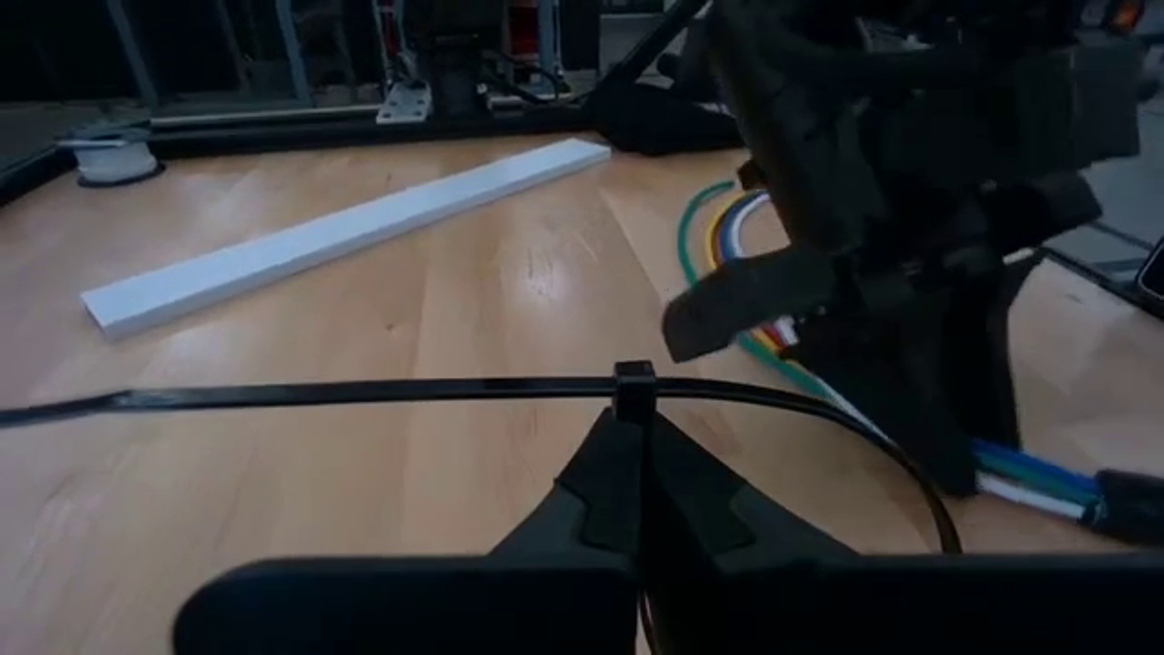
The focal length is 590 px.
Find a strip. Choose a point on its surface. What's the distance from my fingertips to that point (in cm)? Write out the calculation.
Where the fingertips would meet: pixel (640, 435), depth ≈ 11.0 cm
Strip: pixel (142, 301), depth ≈ 31.6 cm
Forward = object depth - fingertip depth = 31.6 - 11.0 = 20.6 cm
Right of the fingertips ≈ -25.1 cm
Down from the fingertips ≈ -3.6 cm
Straight-line distance = √(forward² + right² + down²) = √(20.6² + (-25.1)² + (-3.6)²) = 32.7 cm
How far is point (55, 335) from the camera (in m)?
0.304
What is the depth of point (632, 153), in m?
0.546
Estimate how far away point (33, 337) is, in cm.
30.3
